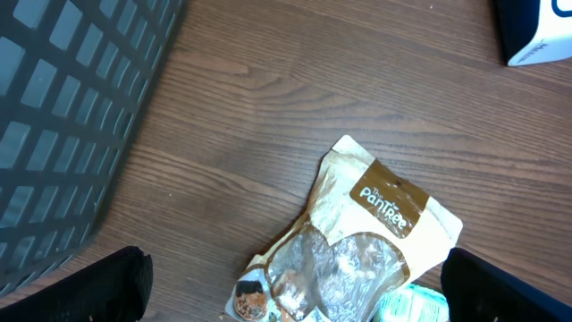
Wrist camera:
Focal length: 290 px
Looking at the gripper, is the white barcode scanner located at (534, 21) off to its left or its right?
Right
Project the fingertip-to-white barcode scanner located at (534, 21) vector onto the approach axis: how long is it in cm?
25.8 cm
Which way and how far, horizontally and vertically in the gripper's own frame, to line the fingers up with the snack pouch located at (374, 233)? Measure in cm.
Right: 8.6 cm, down: 11.7 cm
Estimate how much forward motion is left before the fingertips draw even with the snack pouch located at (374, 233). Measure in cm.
15.5 cm
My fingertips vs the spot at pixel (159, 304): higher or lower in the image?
Higher
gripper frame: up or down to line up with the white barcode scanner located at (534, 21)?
Up
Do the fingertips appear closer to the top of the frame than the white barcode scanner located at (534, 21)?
No
